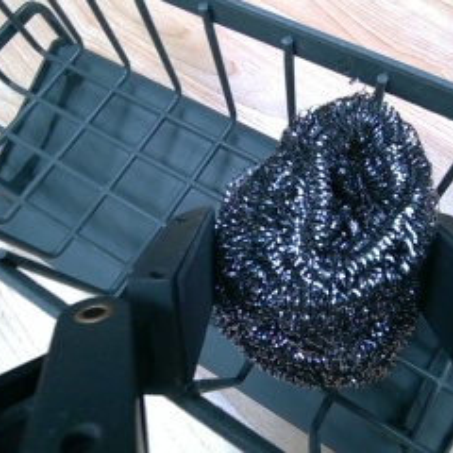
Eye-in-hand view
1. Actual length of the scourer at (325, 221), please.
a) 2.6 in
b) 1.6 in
a
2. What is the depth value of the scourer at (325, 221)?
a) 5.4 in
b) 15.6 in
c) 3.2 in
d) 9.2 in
c
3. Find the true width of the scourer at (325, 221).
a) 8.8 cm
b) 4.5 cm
b
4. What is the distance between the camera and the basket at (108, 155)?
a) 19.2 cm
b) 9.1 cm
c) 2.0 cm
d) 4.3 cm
a
